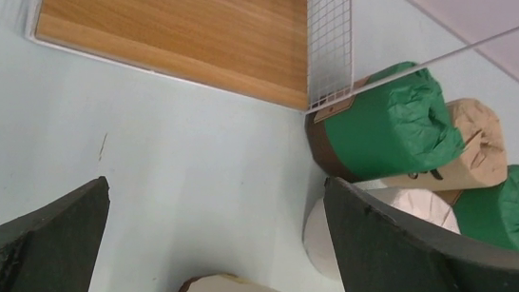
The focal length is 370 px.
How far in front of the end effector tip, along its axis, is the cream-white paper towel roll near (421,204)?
0.090 m
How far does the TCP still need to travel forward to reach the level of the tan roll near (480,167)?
0.146 m
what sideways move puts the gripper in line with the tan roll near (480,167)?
Right: 0.286 m
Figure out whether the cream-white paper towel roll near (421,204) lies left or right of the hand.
Right
